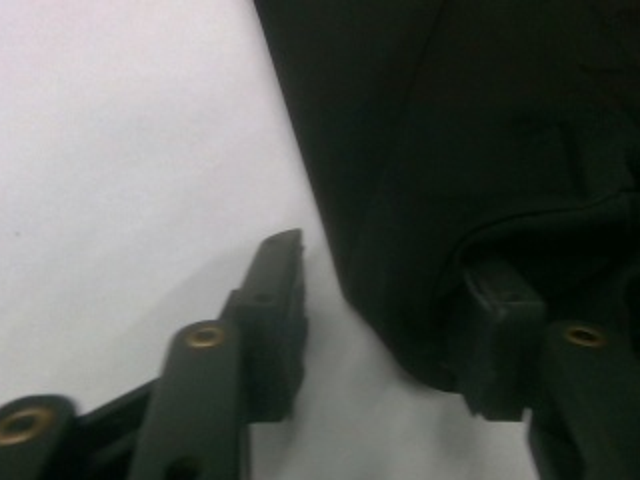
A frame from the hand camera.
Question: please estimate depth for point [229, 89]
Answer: Approx. 14.3 cm.

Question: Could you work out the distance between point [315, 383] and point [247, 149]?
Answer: Approx. 7.2 cm.

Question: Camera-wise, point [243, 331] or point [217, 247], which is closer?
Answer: Point [243, 331].

